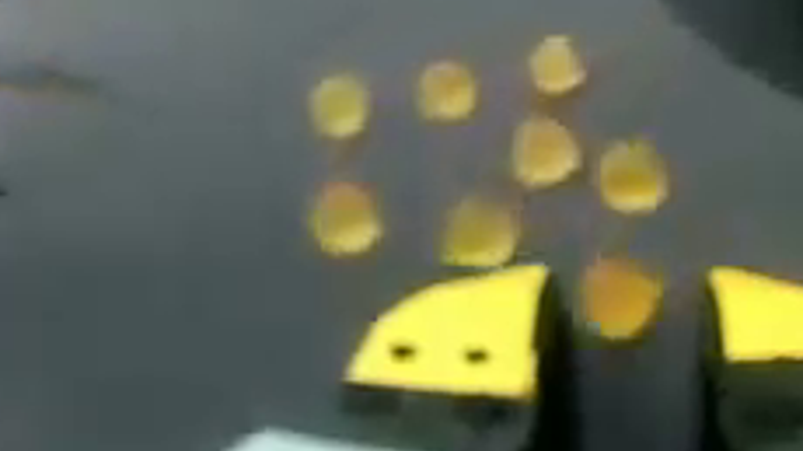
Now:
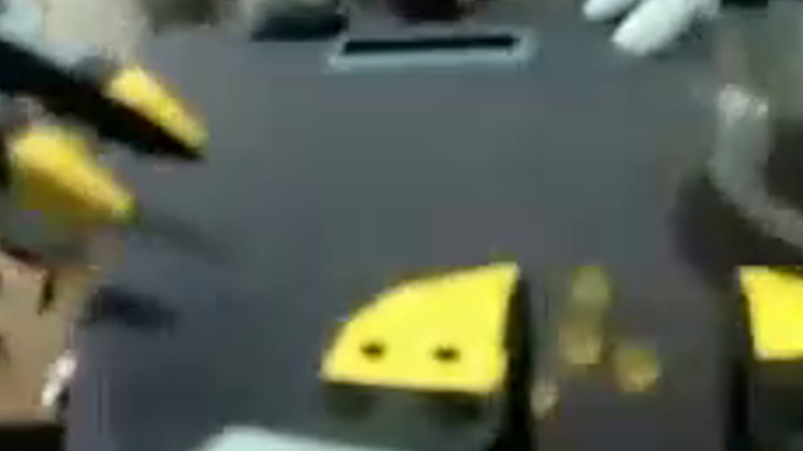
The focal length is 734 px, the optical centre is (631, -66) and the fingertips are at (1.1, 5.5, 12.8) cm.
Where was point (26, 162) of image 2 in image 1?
out of view
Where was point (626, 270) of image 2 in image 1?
[605, 47]
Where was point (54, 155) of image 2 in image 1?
out of view
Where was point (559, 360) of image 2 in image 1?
[522, 183]
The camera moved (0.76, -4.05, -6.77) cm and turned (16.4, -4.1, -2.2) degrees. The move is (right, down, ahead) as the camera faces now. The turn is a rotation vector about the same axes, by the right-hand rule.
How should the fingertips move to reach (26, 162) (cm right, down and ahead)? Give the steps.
Same point in image 1: out of view, so can't triangulate
Depth ≈ 18.7 cm
Right of the camera ≈ -21.8 cm
Down from the camera ≈ 8.2 cm
From the fingertips = (right, down, depth) - fingertips = (-21.8, 8.2, 18.7) - (1.1, 5.5, 12.8) = (-22.9, 2.7, 5.9) cm
Between the fingers? no
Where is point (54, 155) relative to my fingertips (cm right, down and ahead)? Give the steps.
Same point in image 1: out of view, so can't triangulate
Depth ≈ 19.5 cm
Right of the camera ≈ -20.8 cm
Down from the camera ≈ 8.0 cm
From the fingertips = (right, down, depth) - fingertips = (-20.8, 8.0, 19.5) - (1.1, 5.5, 12.8) = (-21.9, 2.5, 6.7) cm
Between the fingers? no
